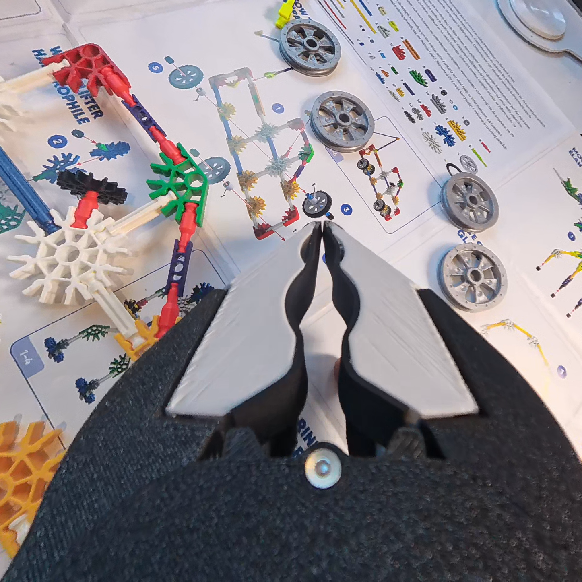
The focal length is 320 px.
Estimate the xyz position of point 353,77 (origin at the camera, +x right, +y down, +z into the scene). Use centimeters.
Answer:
(4.2, -13.8, 19.1)

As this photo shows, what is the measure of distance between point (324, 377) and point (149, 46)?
0.629ft

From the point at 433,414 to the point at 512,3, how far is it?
372 mm

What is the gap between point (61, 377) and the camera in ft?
0.433

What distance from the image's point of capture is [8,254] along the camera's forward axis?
13.7 cm

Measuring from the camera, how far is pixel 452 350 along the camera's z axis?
74 millimetres

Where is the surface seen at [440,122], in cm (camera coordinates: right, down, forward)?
(10.4, -11.7, 20.1)

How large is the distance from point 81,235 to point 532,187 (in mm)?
265

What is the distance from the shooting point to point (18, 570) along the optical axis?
54mm

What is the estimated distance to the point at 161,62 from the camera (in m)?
0.168

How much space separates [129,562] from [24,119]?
176mm

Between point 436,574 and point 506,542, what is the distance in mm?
11

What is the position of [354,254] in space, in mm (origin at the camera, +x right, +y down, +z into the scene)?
(23, -13, 109)

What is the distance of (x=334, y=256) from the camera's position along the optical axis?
12.2 centimetres

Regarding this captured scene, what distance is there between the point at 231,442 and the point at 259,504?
0.043ft

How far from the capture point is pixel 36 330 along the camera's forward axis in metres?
0.134

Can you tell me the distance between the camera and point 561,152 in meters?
0.217

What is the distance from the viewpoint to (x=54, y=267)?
5.24 inches
